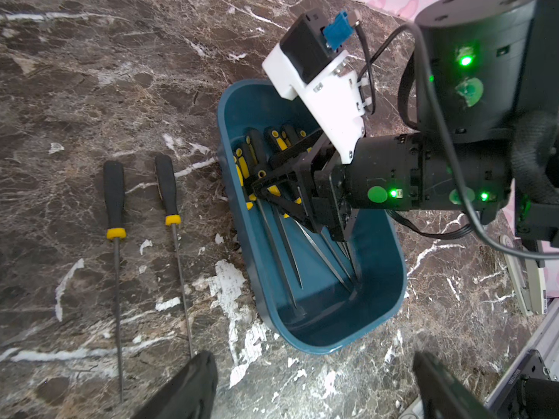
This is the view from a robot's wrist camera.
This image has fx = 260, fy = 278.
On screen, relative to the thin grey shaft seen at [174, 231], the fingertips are lower.
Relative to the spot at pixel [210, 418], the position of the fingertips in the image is higher.
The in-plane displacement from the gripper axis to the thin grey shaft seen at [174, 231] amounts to 13 cm left and 3 cm down.
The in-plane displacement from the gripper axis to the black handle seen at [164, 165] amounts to 14 cm left and 2 cm up.
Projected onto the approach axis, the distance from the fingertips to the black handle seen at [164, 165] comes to 17 cm.
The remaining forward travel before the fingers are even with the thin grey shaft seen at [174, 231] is 14 cm.
